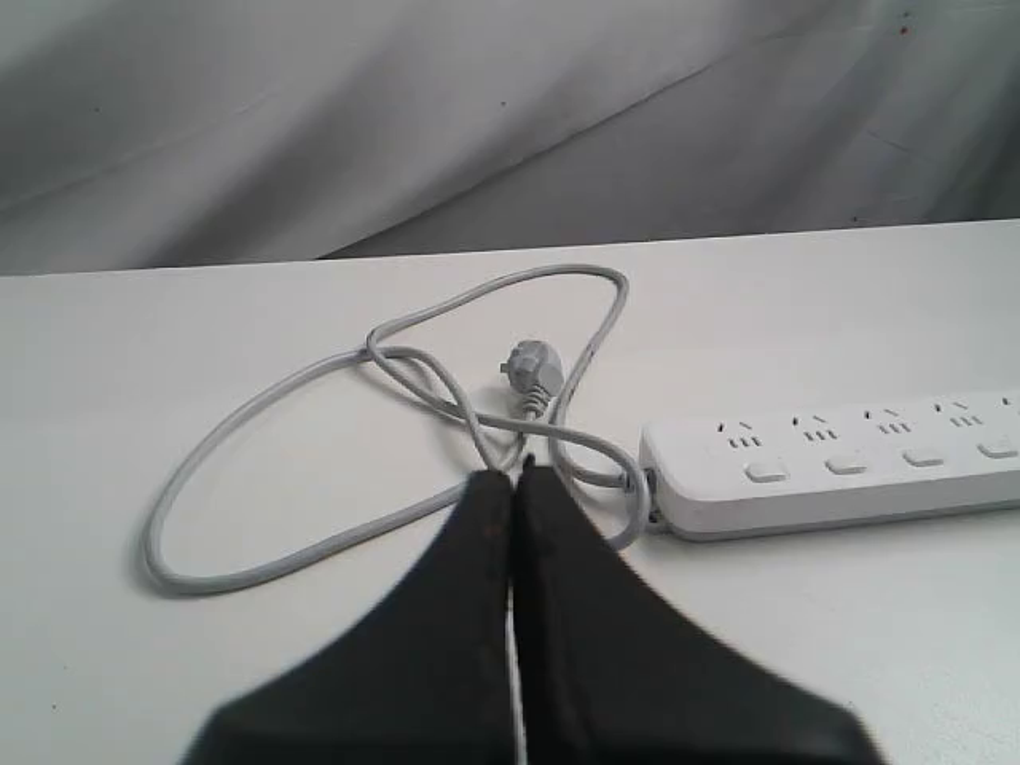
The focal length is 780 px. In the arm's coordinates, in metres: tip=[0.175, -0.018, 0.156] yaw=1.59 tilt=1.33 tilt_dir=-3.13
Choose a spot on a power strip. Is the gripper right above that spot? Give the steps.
Power strip: pixel (837, 469)
Spot straight below the gripper: below the picture
Offset right in the picture ~ 0.159 m
Offset up in the picture ~ 0.198 m
Picture right, in the arm's axes = (cos(yaw), sin(yaw)) = (cos(1.59), sin(1.59)) = (-0.019, 1.000)
Picture up, in the arm's axes = (-sin(yaw), cos(yaw)) = (-1.000, -0.019)
Move = offset right * picture right + offset up * picture up = 0.159 * (-0.019, 1.000) + 0.198 * (-1.000, -0.019) = (-0.201, 0.155) m
Target = tip + move = (0.175, -0.018) + (-0.201, 0.155) = (-0.026, 0.137) m
Distance to move = sqrt((-0.201)**2 + 0.155**2) = 0.254 m
Lined up (within 0.02 m)? 0.254 >= 0.02, so no
